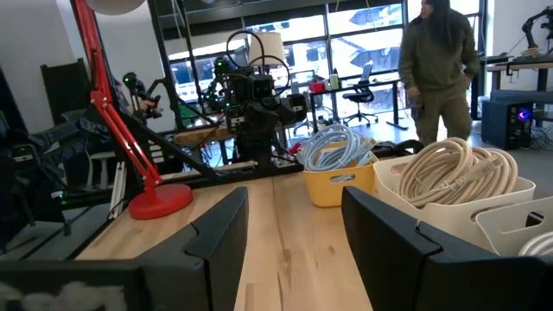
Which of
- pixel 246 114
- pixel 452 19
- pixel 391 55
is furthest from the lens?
pixel 391 55

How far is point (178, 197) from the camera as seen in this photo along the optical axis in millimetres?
666

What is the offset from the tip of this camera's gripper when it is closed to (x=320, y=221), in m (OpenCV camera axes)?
(0.071, 0.101, 0.391)

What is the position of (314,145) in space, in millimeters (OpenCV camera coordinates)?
(88, -19, 629)

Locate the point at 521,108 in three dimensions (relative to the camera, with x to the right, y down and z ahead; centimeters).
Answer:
(249.6, -46.3, 282.4)

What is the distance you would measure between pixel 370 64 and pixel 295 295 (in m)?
4.59

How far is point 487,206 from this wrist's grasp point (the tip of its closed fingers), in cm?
31.5

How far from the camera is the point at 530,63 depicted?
9.185ft

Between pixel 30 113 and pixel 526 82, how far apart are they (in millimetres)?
5573

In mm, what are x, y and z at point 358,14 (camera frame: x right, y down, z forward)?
(1263, -2130, 4264)

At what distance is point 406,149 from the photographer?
759 mm

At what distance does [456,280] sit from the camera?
5.4 centimetres

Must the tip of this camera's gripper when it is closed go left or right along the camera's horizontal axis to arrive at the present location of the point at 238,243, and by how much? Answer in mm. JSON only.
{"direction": "left", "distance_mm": 21}

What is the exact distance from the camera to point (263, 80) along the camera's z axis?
1.961ft

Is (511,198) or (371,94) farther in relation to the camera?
(371,94)

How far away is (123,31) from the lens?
2.66m

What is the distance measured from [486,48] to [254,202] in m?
4.60

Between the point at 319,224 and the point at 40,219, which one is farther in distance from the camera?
the point at 40,219

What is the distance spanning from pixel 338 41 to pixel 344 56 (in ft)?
0.79

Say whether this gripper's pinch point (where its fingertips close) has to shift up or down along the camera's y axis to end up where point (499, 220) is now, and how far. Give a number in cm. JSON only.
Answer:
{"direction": "down", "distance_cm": 5.5}

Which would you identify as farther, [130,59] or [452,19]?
[130,59]

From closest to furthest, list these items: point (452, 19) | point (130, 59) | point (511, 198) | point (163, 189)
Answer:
1. point (511, 198)
2. point (163, 189)
3. point (452, 19)
4. point (130, 59)

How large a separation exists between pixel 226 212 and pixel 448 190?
14.30 inches

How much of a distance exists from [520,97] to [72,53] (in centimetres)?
488.6

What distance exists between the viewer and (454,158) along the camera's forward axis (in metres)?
0.43

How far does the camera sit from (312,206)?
22.30 inches

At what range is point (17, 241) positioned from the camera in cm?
252.7
